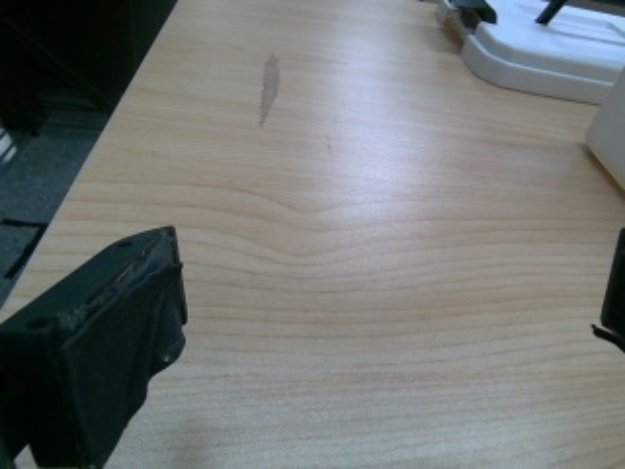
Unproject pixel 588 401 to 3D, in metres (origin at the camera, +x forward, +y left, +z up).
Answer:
(0.149, -0.103, -0.063)

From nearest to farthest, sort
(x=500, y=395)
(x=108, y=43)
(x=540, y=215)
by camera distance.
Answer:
(x=500, y=395) < (x=540, y=215) < (x=108, y=43)

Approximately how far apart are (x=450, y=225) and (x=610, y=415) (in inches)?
4.14

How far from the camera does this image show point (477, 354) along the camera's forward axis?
0.519 feet

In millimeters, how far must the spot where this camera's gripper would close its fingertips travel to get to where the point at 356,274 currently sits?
69

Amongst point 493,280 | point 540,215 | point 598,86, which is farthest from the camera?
point 598,86

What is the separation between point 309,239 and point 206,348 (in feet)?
0.221

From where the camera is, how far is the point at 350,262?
0.607 ft

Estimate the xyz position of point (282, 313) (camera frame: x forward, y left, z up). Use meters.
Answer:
(0.162, 0.011, -0.030)

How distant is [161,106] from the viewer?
25.7 centimetres

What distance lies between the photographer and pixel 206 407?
5.28 inches

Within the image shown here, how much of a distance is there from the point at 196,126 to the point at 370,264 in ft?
0.437

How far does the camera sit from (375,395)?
0.465 feet

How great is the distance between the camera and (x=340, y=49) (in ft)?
1.207

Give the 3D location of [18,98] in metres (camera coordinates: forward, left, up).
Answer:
(1.393, 0.907, 0.422)

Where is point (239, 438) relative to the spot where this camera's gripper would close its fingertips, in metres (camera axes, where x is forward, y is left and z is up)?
(0.016, 0.041, -0.053)

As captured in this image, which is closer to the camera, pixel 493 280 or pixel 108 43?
pixel 493 280

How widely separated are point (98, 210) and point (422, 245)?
0.145 meters

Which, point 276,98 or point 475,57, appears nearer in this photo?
point 276,98

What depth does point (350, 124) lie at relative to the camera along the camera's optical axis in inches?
10.80

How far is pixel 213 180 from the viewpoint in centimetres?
21.4

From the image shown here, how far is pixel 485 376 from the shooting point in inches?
5.97

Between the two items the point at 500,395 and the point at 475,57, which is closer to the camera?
the point at 500,395

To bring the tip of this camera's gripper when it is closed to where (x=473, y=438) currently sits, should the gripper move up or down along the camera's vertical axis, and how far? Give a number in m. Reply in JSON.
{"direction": "down", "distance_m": 0.060}

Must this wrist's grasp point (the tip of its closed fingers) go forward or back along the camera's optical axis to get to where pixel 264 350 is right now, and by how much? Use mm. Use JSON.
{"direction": "forward", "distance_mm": 38}

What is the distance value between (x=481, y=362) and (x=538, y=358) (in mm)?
26
